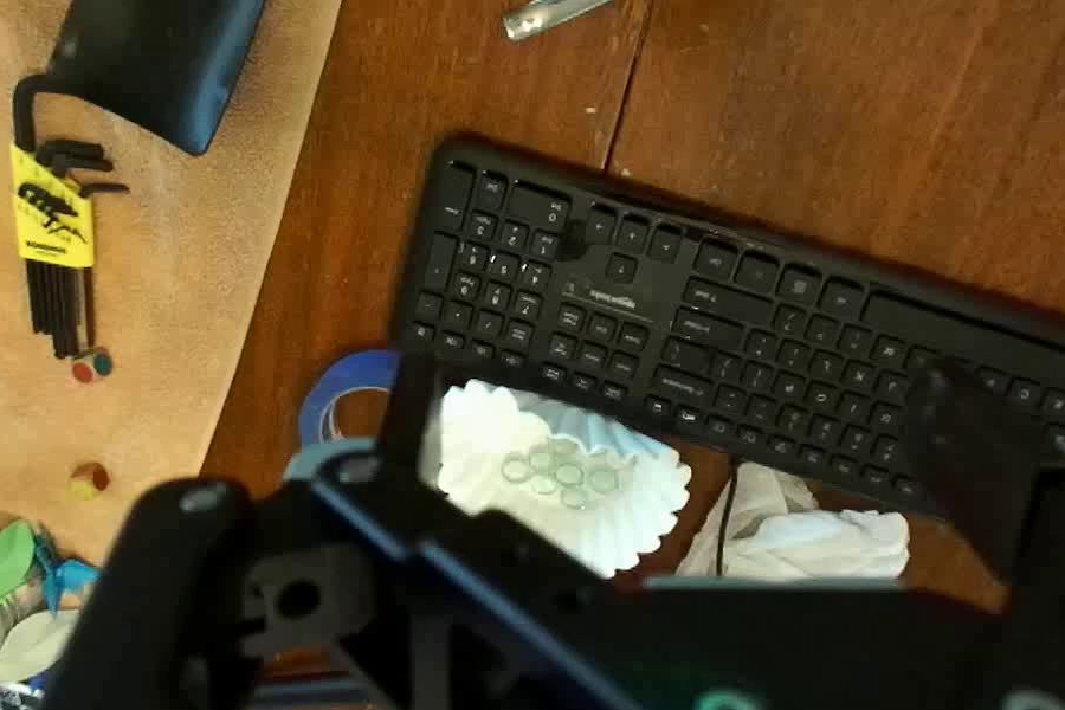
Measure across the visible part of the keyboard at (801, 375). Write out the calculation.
True span: about 13.5 cm
Edge pixels: (774, 466), (839, 251)
Span in pixels = sqrt((839 - 774)^2 + (466 - 251)^2) = 225 px
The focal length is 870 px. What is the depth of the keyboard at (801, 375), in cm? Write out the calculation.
Depth = focal length * true span / span in pixels = 870 * 13.5 / 225 = 52.2 cm
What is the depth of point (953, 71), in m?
0.437
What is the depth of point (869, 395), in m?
0.492
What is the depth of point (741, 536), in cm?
54.7
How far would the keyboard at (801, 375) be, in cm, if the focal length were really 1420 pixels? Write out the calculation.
Depth = focal length * true span / span in pixels = 1420 * 13.5 / 225 = 85.2 cm
